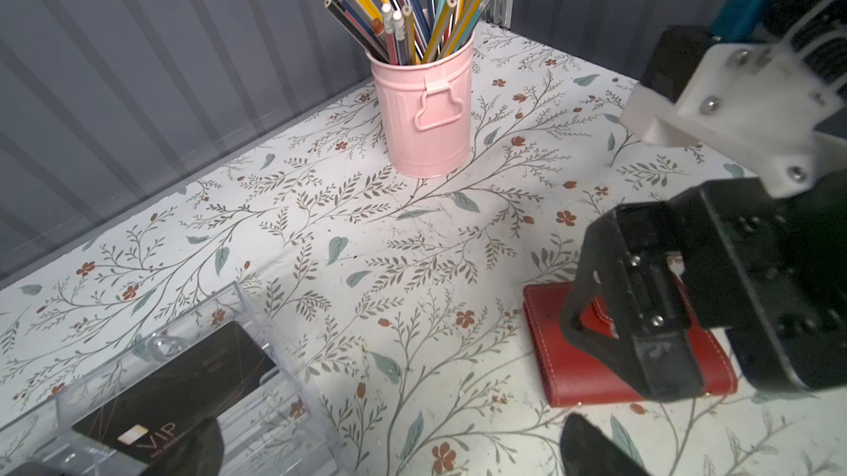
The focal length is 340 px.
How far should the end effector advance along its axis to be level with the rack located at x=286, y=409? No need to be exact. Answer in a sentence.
The gripper's remaining advance to be level with the rack located at x=286, y=409 is 11 cm.
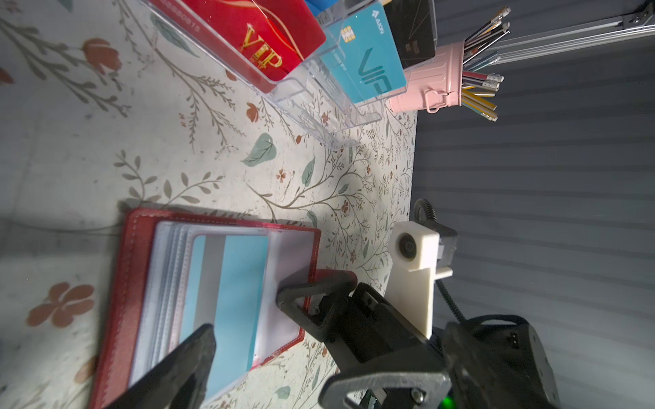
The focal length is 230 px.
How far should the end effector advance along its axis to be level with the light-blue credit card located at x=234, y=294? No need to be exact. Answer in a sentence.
The gripper's remaining advance to be level with the light-blue credit card located at x=234, y=294 is 4 cm.
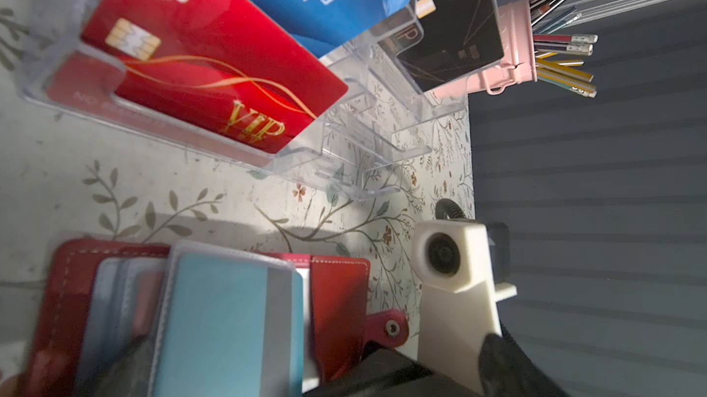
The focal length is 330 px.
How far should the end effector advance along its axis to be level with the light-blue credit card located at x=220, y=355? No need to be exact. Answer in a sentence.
The gripper's remaining advance to be level with the light-blue credit card located at x=220, y=355 is 1 cm.
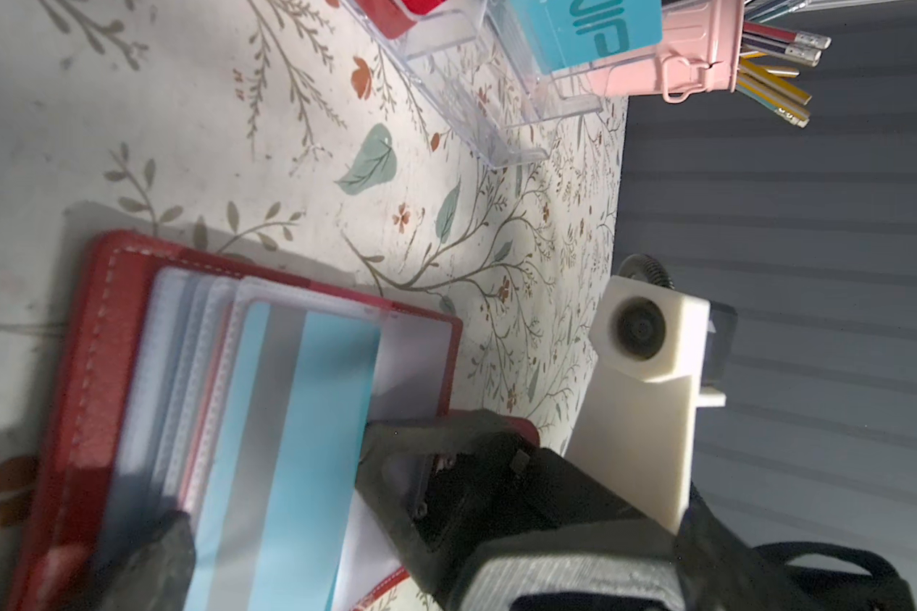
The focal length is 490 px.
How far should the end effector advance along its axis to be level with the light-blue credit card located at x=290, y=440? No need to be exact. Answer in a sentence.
The gripper's remaining advance to be level with the light-blue credit card located at x=290, y=440 is 3 cm.
